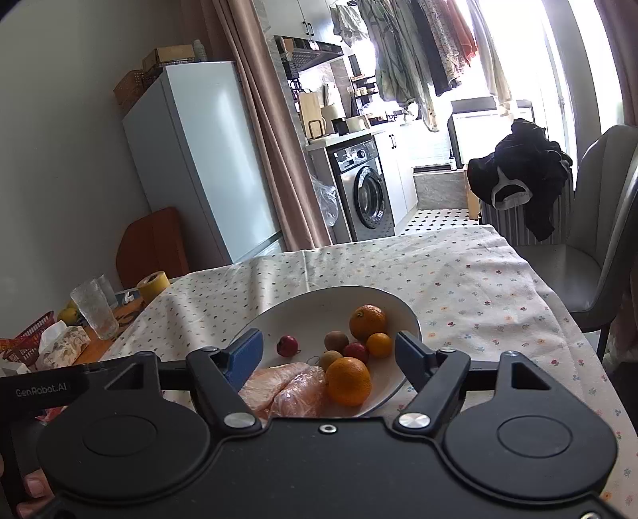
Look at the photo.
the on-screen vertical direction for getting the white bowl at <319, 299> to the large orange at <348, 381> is down
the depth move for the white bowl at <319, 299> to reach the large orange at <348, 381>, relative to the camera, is closer
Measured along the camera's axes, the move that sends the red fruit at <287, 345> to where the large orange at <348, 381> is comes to 60 mm to the right, 5 mm down and 91 mm back.
